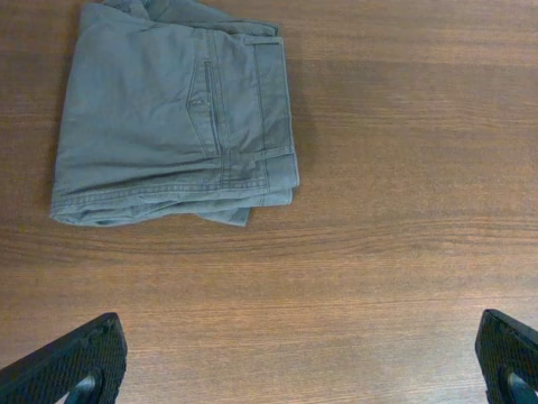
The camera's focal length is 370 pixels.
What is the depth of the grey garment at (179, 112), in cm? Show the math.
Real size: about 27.0 cm
Endpoints: (64, 112), (289, 112)
Size in pixels = 289 - 64 = 225 px
Distance from the camera = focal length * real size / size in pixels = 370 * 27.0 / 225 = 44.4 cm
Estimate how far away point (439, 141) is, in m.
0.512
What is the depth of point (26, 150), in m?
0.445
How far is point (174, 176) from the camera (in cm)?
41.7
